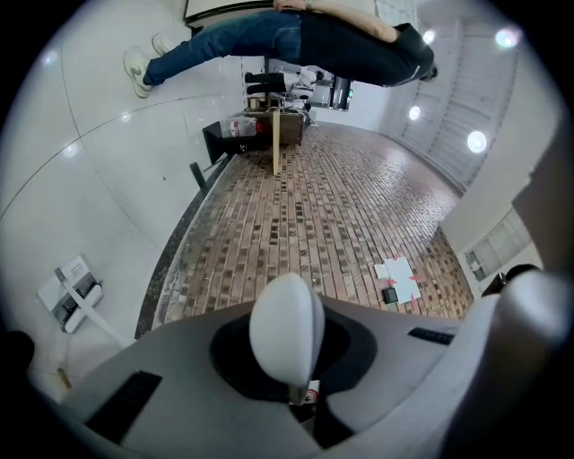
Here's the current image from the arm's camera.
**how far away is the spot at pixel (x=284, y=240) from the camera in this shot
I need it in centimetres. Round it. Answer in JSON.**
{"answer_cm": 81}

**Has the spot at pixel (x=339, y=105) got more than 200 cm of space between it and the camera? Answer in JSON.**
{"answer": true}

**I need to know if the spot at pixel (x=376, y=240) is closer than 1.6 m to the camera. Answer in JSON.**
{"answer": true}

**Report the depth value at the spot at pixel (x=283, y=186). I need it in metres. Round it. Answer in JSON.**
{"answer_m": 1.17}

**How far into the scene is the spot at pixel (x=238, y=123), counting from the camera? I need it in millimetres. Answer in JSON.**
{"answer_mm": 1263}

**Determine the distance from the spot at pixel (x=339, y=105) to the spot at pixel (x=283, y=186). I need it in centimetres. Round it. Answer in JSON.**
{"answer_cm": 525}

